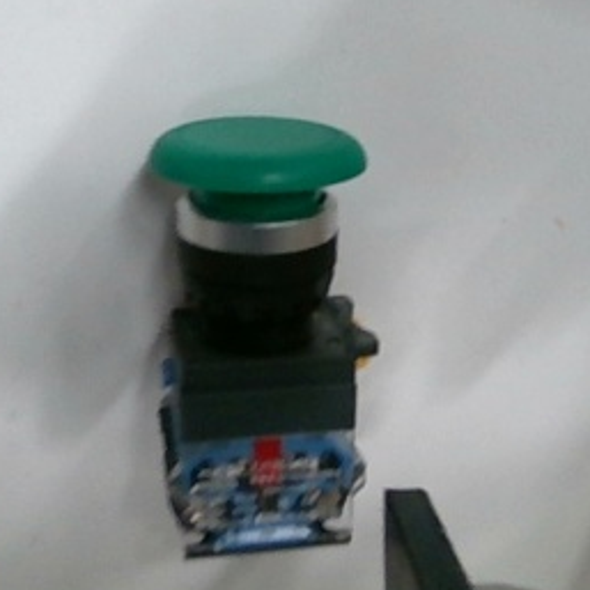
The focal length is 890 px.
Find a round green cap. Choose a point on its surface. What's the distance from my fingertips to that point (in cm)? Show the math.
Where the fingertips would meet: pixel (174, 519), depth ≈ 16.4 cm
Round green cap: pixel (251, 168), depth ≈ 18.6 cm
Forward = object depth − fingertip depth = 18.6 − 16.4 = 2.2 cm
Right of the fingertips ≈ 1.5 cm
Down from the fingertips ≈ -6.6 cm
Straight-line distance = √(forward² + right² + down²) = √(2.2² + 1.5² + (-6.6)²) = 7.1 cm
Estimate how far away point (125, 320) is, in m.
0.24
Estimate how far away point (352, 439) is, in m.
0.20
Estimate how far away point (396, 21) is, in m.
0.23
